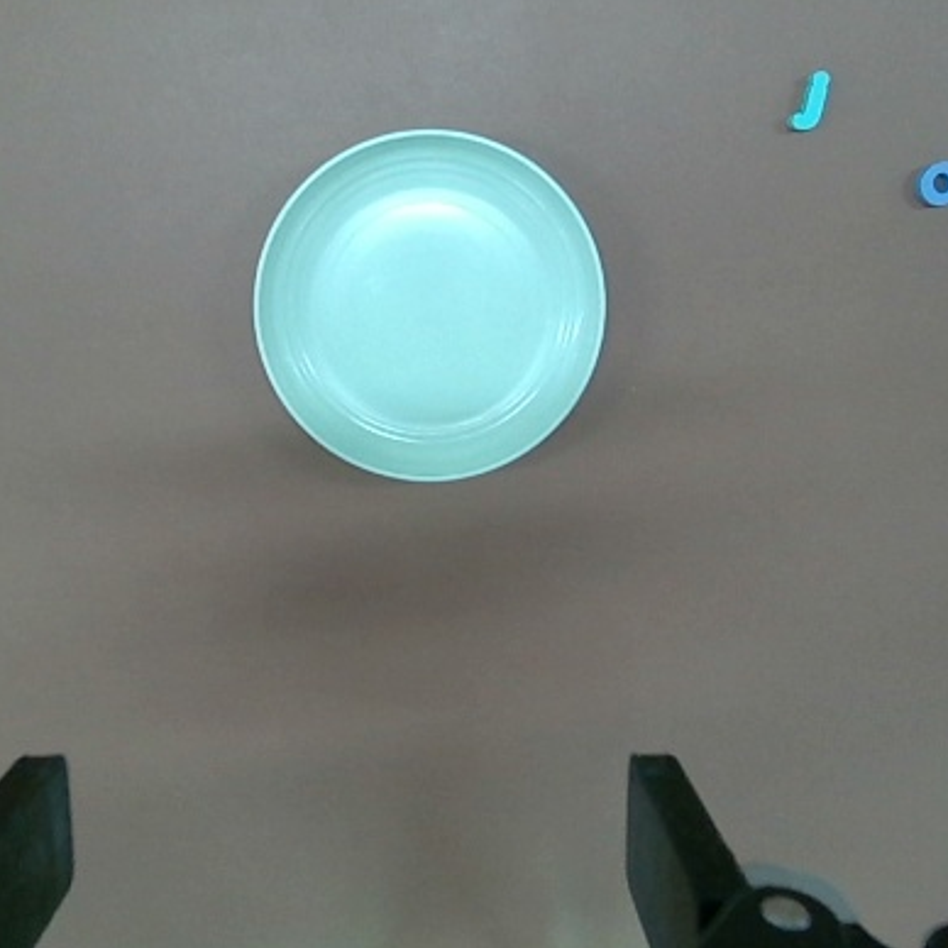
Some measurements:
- finger alignment to the pale mint-green round plate at (428, 272): right 0.020 m, up 0.111 m
- the pale mint-green round plate at (428, 272) along-axis distance ahead of gripper: 0.393 m
